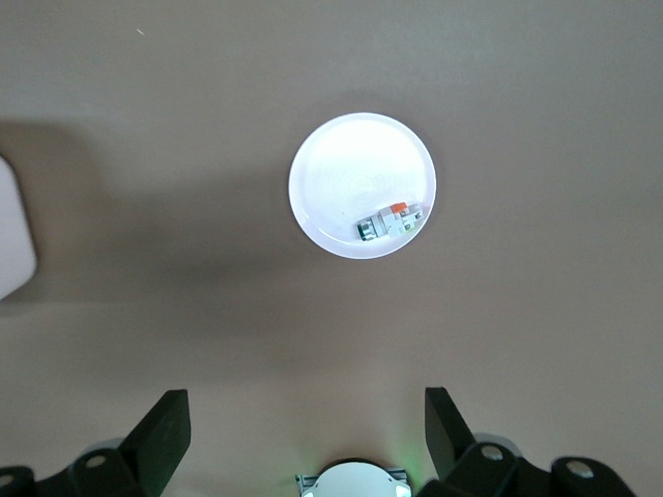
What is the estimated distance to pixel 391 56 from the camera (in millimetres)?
467

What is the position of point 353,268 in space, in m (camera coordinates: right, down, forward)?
(0.027, 0.025, 0.554)

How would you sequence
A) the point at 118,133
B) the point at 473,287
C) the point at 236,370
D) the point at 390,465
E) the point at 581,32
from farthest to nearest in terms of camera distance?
the point at 390,465, the point at 236,370, the point at 473,287, the point at 118,133, the point at 581,32

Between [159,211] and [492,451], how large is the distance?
52.2 centimetres

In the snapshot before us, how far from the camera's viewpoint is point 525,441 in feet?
2.118

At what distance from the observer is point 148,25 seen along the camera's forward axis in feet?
1.517

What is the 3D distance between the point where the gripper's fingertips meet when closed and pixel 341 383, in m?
0.477

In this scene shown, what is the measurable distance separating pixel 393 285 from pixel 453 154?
7.52 inches

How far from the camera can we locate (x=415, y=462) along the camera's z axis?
2.183 ft

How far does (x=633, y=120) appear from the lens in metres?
0.483

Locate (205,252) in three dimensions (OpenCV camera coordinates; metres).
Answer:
(-0.177, 0.003, 0.552)

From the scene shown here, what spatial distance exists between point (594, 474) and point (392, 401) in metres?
0.565

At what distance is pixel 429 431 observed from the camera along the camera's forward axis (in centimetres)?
14.4

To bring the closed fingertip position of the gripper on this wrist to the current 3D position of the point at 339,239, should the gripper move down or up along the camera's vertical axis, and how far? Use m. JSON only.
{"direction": "up", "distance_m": 0.074}

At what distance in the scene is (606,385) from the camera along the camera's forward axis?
0.607 metres

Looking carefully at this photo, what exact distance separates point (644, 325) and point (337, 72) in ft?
1.823

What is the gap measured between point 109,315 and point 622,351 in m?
0.760

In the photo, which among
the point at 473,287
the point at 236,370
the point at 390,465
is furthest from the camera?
the point at 390,465

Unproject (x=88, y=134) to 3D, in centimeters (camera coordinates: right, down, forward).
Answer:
(-31.1, -14.7, 50.4)

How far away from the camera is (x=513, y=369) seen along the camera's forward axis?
23.66 inches

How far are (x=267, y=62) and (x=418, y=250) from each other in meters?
0.302

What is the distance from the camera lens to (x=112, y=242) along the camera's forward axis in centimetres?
55.0

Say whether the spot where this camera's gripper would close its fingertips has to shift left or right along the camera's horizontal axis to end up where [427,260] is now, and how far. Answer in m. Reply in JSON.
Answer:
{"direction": "right", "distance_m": 0.138}

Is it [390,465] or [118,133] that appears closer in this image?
[118,133]

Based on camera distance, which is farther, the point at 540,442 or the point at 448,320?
the point at 540,442

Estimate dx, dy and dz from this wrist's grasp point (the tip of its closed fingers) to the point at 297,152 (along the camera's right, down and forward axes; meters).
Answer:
(-0.033, -0.179, 0.327)
